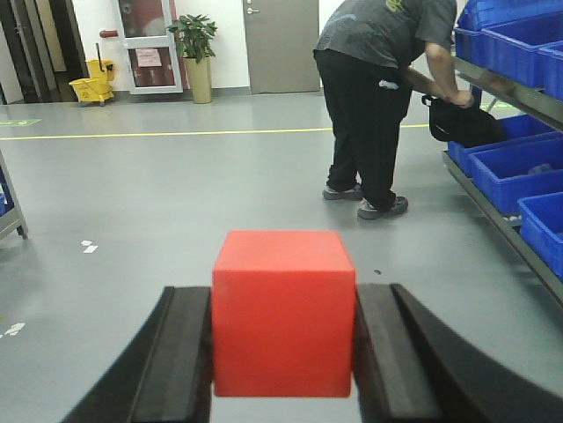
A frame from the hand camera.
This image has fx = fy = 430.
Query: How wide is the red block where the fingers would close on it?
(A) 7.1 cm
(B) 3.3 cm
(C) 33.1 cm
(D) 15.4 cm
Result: (B)
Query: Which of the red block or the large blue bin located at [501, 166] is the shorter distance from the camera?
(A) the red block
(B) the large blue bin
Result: (A)
